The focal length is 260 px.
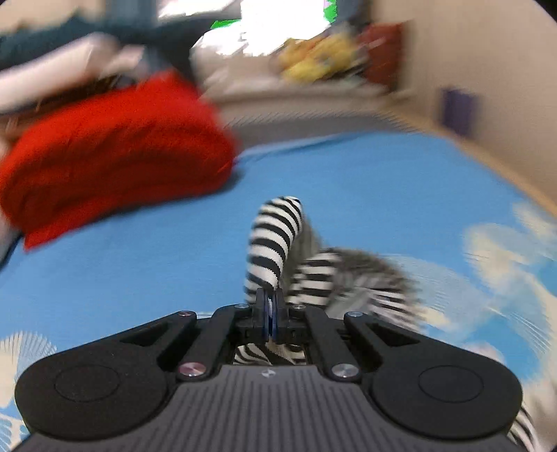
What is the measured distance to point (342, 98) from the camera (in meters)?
1.024

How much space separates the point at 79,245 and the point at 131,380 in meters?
0.516

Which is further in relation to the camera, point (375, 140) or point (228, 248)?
point (375, 140)

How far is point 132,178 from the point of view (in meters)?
0.457

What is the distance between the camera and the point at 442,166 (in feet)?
2.119

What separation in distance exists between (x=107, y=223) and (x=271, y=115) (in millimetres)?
750

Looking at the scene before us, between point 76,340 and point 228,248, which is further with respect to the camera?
point 228,248

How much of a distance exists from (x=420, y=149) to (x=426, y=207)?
14.80 inches

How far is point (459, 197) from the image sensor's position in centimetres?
51.6

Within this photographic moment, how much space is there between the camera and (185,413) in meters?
0.042

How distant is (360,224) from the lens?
0.452m

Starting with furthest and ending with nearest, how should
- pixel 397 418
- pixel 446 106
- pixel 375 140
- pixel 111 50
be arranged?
pixel 446 106 → pixel 375 140 → pixel 111 50 → pixel 397 418

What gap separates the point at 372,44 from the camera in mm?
1045

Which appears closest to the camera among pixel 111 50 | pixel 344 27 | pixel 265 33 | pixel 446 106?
pixel 111 50

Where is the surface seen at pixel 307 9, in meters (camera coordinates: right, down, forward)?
(0.266, -1.605, 1.370)

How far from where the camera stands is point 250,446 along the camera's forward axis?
1.40 inches

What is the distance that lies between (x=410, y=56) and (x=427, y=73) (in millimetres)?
136

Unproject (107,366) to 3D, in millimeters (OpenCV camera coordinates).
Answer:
(-44, 37, 52)

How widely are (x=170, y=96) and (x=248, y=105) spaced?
53.7 centimetres

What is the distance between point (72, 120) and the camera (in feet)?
1.123

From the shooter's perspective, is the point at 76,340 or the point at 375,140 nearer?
the point at 76,340

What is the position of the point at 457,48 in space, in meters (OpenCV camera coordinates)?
(0.996, -0.967, 0.849)
